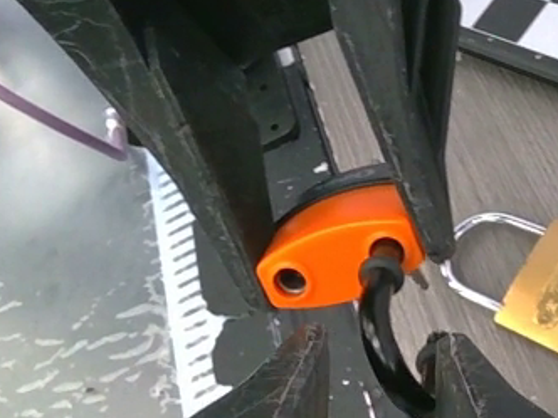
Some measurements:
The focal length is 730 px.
The point at column 46, row 242 appears at a camera distance of 55.8 cm.
Measured in 3D, the distance from the point at column 46, row 242 to the point at column 105, row 175 is 6.4 cm.
The depth of the point at column 459, row 178 is 42.1 cm.
